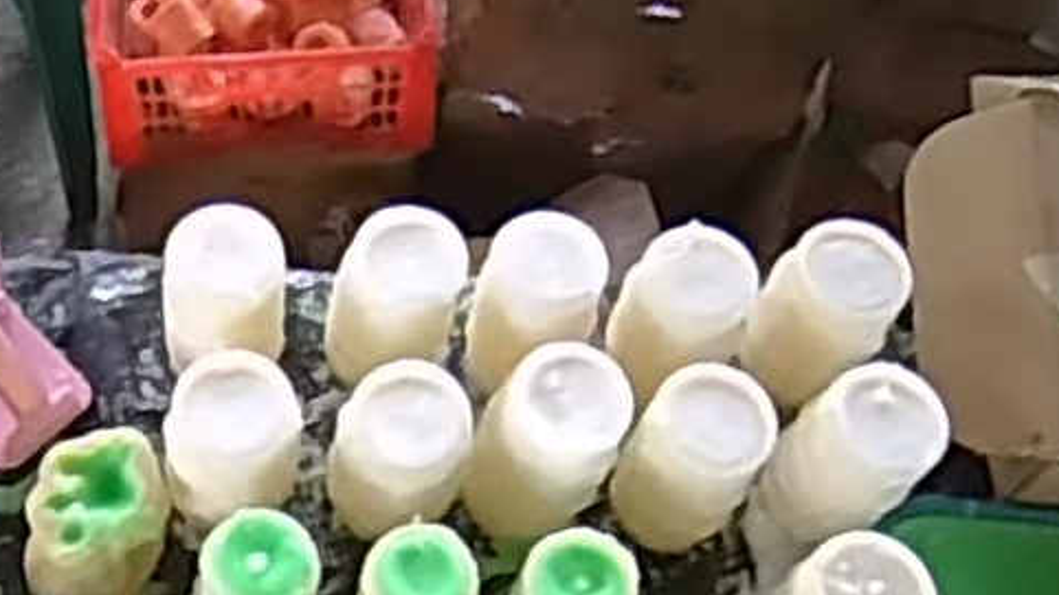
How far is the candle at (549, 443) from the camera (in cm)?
76.5
